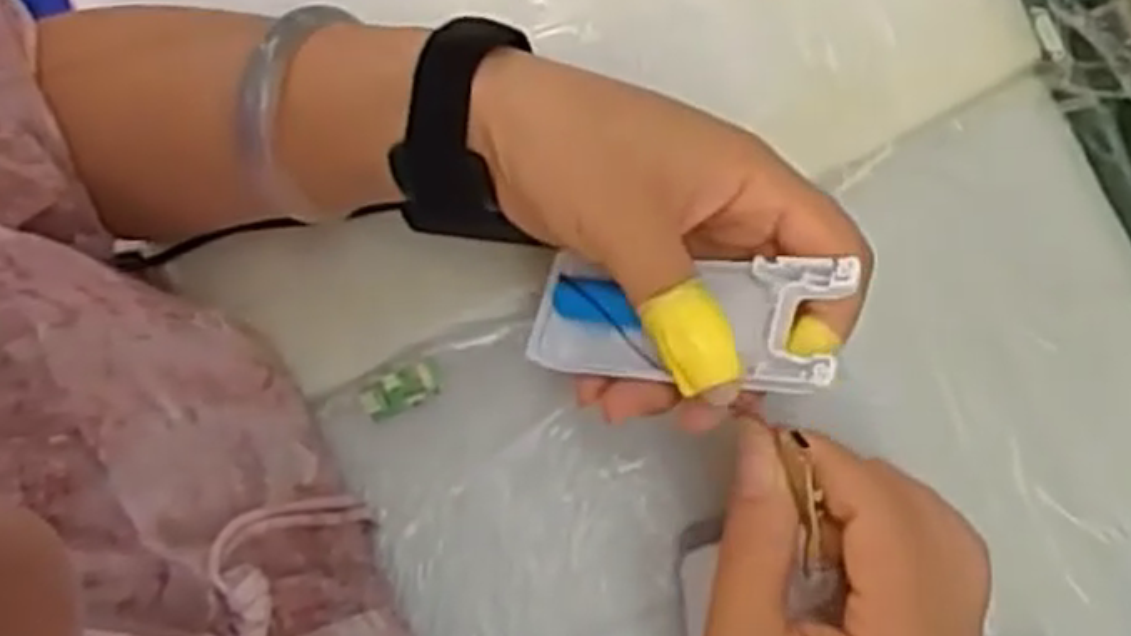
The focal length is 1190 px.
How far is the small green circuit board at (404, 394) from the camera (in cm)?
44.5
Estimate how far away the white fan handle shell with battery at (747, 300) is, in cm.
35.7
